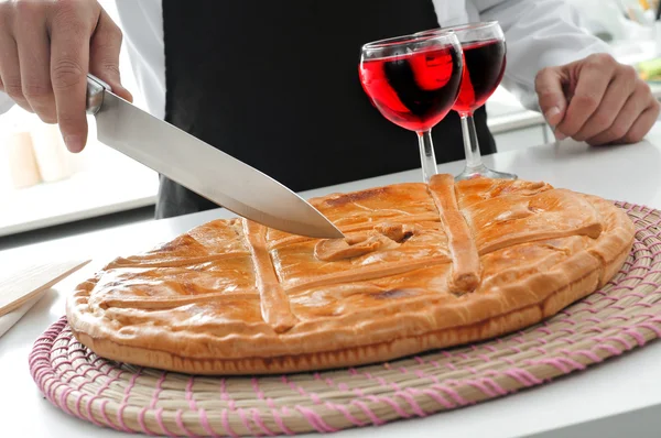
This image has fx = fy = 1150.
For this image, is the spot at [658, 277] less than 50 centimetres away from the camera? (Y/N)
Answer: N.
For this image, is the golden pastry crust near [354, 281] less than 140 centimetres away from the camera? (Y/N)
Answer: Y.
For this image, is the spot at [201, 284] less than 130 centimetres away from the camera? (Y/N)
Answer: Y.
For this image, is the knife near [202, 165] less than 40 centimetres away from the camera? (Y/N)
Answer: N.
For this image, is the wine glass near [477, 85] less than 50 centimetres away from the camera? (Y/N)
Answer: N.
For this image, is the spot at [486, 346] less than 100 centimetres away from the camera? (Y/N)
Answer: Y.
